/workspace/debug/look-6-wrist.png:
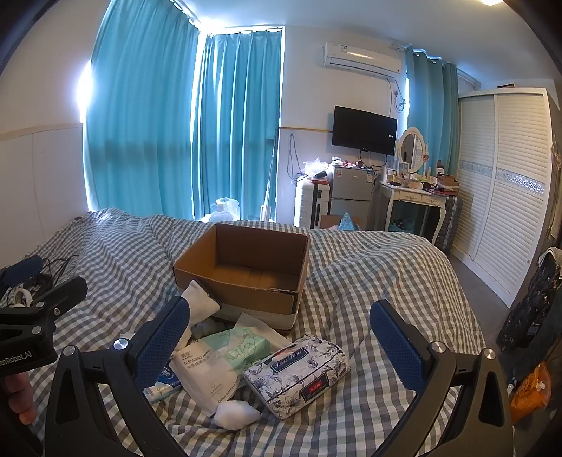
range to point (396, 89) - 178.5cm
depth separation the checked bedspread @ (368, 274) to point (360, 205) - 154.1cm
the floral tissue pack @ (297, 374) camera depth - 21.3cm
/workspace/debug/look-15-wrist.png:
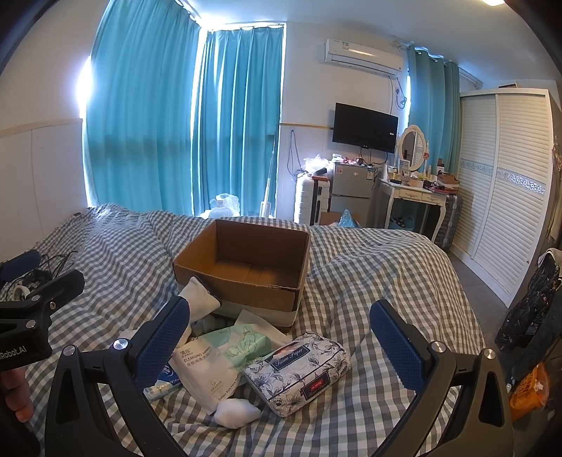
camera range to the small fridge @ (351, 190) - 192.8cm
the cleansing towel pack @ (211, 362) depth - 24.6cm
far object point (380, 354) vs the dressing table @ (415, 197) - The dressing table @ (415, 197)
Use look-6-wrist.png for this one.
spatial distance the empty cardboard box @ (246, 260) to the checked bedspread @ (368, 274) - 28.5cm
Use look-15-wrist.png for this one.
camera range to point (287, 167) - 224.3cm
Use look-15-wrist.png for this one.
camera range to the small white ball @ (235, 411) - 18.8cm
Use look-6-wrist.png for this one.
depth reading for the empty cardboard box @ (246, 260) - 51.6cm
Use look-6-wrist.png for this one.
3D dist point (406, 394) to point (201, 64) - 283.0cm
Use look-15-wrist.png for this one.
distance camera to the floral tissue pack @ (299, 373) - 21.2cm
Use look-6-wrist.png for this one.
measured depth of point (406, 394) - 16.3cm
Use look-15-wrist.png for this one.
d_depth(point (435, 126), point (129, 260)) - 140.3cm
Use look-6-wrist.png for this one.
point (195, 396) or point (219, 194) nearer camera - Point (195, 396)
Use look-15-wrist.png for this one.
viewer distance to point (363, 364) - 23.3cm
